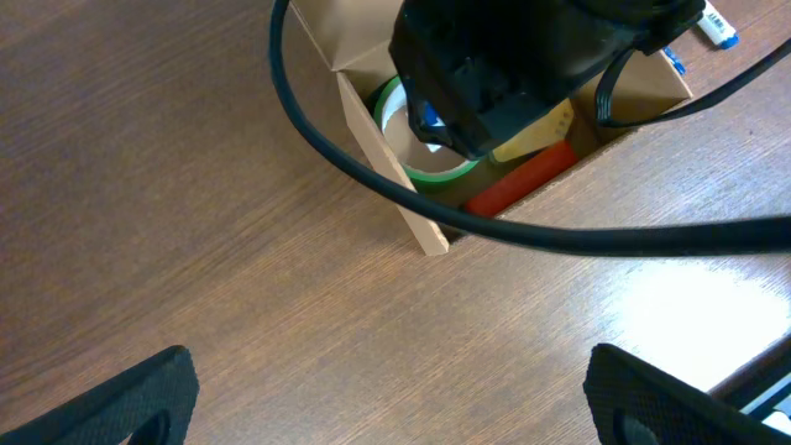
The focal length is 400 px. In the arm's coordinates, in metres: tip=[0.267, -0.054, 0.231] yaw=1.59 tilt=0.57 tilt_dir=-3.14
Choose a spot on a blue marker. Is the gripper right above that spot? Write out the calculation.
Blue marker: at (723, 35)
Spot straight below the gripper: (391, 295)
Gap right in the picture ≈ 0.294 m
Gap up in the picture ≈ 0.232 m
Picture right, in the arm's axes = (cos(yaw), sin(yaw)) = (cos(1.59), sin(1.59)) = (-0.019, 1.000)
Picture up, in the arm's axes = (-sin(yaw), cos(yaw)) = (-1.000, -0.019)
Move = gap right × picture right + gap up × picture up = 0.294 × (-0.019, 1.000) + 0.232 × (-1.000, -0.019) = (-0.238, 0.290) m
Target = tip + move = (0.267, -0.054) + (-0.238, 0.290) = (0.029, 0.236) m
Distance to move = √((-0.238)² + 0.290²) = 0.375 m
Lined up (within 0.02 m)? 0.375 ≥ 0.02, so no
